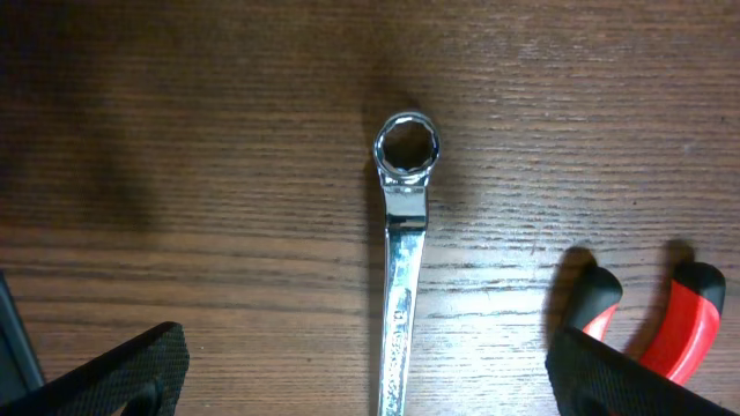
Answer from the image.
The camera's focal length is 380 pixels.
- What is the projected distance from the fingertips to the wrench along the approach direction? Write numbers in words.
- three centimetres
- Say whether the arm needs to shift left or right to align with the wrench.
- right
- Along the approach direction, how far is the red pliers past the fingertips? Write numbers in words.
- three centimetres
- Looking at the image, is the red pliers situated on the gripper's left or right?
- right
